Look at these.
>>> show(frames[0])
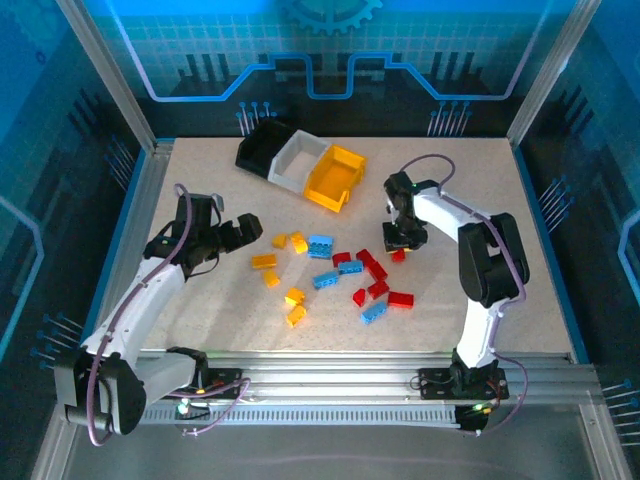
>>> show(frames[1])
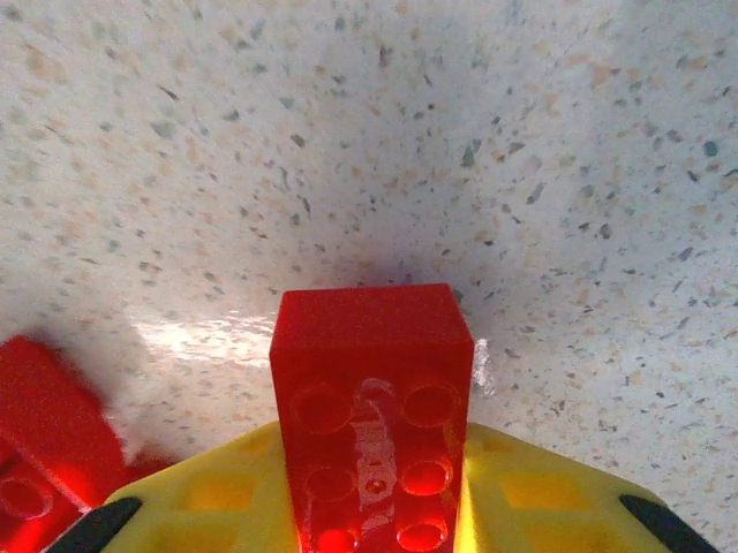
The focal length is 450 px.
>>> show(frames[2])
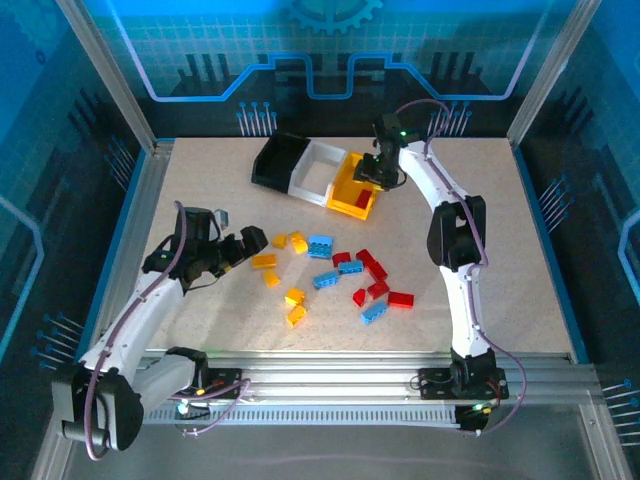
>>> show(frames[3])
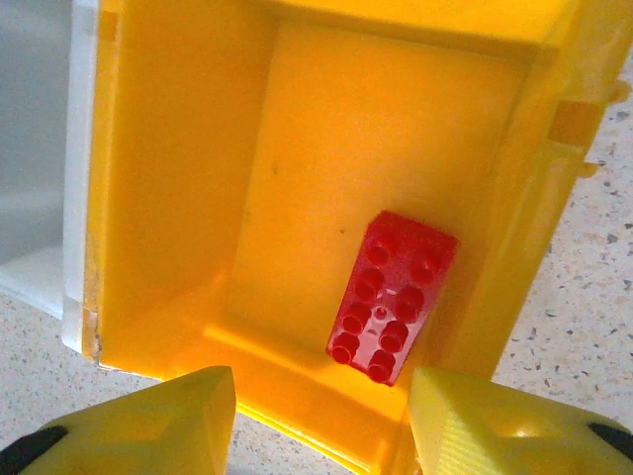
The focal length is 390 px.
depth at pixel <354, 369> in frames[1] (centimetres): 7
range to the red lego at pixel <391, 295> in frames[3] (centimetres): 14
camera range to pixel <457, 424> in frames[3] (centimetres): 7
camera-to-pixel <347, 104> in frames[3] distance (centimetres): 15
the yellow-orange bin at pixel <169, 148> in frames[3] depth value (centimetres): 13
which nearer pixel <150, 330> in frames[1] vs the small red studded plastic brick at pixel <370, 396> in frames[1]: small red studded plastic brick at pixel <370, 396> in frames[1]
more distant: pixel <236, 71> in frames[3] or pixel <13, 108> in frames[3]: pixel <13, 108> in frames[3]
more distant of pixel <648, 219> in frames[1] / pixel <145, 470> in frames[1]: pixel <145, 470> in frames[1]
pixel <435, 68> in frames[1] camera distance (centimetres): 9
